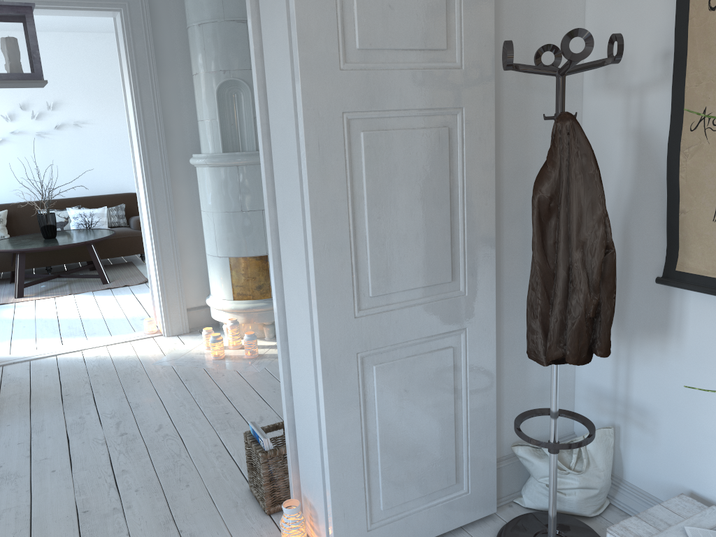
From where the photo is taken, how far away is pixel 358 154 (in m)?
1.80

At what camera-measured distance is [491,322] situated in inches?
84.1

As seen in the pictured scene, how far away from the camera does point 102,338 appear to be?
4.72 metres

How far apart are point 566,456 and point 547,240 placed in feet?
3.14

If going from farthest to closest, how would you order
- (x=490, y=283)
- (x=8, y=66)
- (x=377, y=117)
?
(x=8, y=66), (x=490, y=283), (x=377, y=117)

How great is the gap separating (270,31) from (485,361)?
1276 millimetres

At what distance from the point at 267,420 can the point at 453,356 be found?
1464 mm

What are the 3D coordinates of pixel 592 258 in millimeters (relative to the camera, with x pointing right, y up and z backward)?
(653, 60, -1727)

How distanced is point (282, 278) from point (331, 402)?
48 centimetres

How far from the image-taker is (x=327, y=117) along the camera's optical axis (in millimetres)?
1725

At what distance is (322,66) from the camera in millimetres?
1691

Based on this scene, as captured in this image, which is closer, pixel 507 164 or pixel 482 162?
pixel 482 162

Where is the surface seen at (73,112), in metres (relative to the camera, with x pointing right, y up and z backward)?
(-3.55, 2.08, -7.72)

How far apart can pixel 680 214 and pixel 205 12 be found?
327cm

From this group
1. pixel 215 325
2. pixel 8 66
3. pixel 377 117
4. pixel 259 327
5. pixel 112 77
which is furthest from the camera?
pixel 112 77

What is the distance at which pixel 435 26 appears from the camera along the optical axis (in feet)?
6.00

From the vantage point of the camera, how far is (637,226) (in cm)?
214

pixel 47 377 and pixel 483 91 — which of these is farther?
pixel 47 377

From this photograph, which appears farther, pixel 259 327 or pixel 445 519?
pixel 259 327

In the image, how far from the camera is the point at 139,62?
428 centimetres

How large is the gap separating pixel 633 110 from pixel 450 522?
1.56 metres

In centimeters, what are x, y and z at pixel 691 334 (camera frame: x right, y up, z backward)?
(108, -18, -202)

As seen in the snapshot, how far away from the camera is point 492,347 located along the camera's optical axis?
2160 mm
